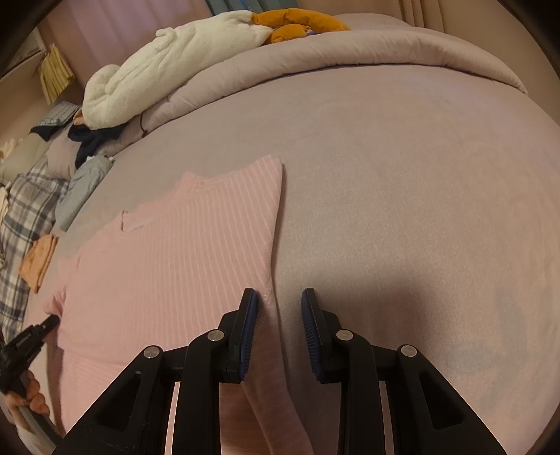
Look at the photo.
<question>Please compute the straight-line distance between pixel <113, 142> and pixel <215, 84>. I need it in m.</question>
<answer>0.366m.</answer>
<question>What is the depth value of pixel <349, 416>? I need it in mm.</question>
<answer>41mm.</answer>
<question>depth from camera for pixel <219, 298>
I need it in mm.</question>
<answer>129mm.</answer>
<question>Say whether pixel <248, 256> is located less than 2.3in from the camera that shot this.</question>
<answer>No.</answer>
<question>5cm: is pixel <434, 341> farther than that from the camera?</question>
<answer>Yes.</answer>
